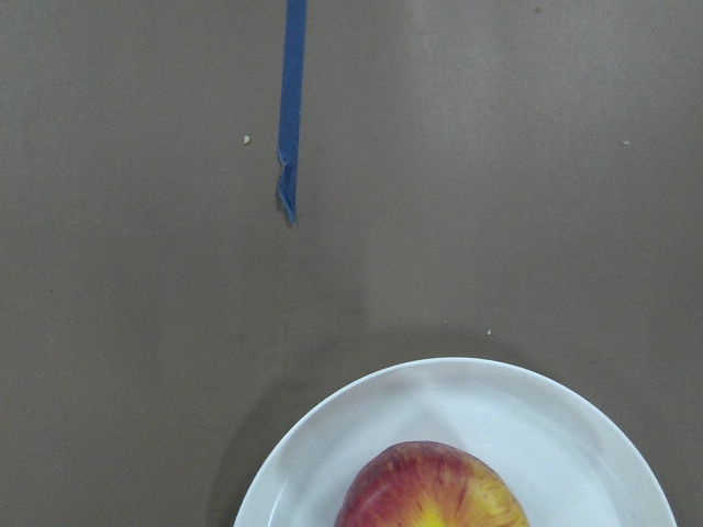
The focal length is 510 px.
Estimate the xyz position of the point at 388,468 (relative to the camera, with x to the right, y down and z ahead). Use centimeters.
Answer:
(1.3, 7.2, 18.2)

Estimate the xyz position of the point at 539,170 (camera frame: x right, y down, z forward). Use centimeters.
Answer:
(8.9, -4.5, 24.1)

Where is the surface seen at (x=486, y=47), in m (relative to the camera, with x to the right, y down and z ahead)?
(0.065, -0.106, 0.248)

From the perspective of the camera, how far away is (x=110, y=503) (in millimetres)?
222

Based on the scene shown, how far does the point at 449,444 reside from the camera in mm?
219

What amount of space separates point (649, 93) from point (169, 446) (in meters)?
0.28

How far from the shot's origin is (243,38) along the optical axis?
0.25 metres

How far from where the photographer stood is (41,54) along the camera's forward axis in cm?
24.4

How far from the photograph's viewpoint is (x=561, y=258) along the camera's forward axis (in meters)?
0.24

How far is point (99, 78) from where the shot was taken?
0.796 feet

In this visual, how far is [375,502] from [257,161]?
6.08 inches

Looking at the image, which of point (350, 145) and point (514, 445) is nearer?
point (514, 445)

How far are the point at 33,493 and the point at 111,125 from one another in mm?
169

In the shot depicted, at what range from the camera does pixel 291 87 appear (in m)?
0.24

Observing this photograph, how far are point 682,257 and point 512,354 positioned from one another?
93 millimetres

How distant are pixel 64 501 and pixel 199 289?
0.11 meters

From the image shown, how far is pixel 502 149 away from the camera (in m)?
0.24

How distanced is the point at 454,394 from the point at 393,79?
14.9 centimetres

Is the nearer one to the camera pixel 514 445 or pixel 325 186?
pixel 514 445

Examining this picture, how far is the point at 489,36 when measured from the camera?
0.25 meters
